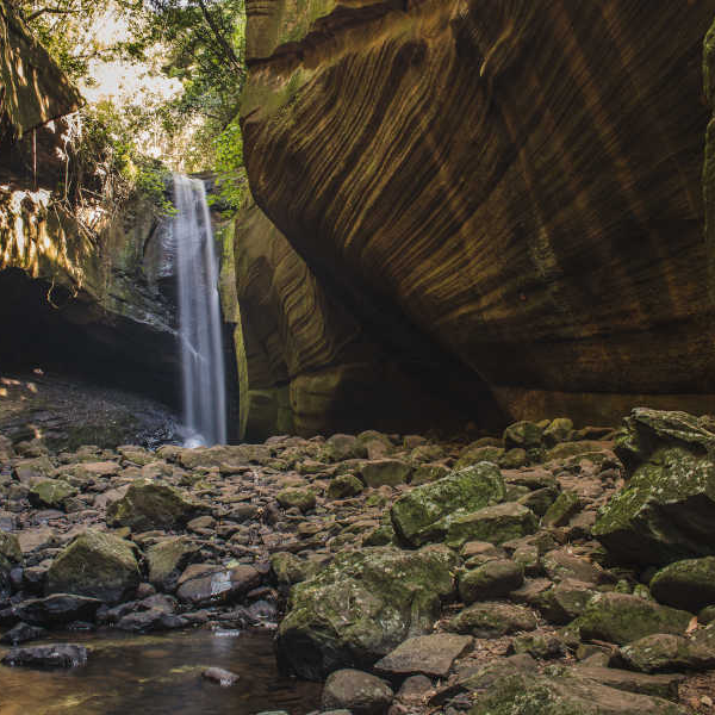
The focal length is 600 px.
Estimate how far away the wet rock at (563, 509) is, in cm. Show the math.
Opposite edges: (574, 491), (545, 528)
Real size ~ 31.1 cm
Size in the image = sqrt((574 - 545)**2 + (528 - 491)**2) = 47 px
Depth = focal length * real size / size in the image = 600 * 31.1 / 47 = 397.0 cm
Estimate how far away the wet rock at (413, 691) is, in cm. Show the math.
Opposite edges: (397, 689), (435, 689)
Real size ~ 15.7 cm
Size in the image = 435 - 397 = 38 px
Depth = focal length * real size / size in the image = 600 * 15.7 / 38 = 247.9 cm
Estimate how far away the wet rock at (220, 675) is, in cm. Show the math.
Opposite edges: (201, 670), (237, 682)
Real size ~ 19.5 cm
Size in the image = sqrt((237 - 201)**2 + (682 - 670)**2) = 38 px
Depth = focal length * real size / size in the image = 600 * 19.5 / 38 = 307.9 cm
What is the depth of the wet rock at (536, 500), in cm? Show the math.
Opposite edges: (554, 487), (534, 513)
Real size ~ 23.8 cm
Size in the image = sqrt((554 - 534)**2 + (513 - 487)**2) = 33 px
Depth = focal length * real size / size in the image = 600 * 23.8 / 33 = 432.7 cm
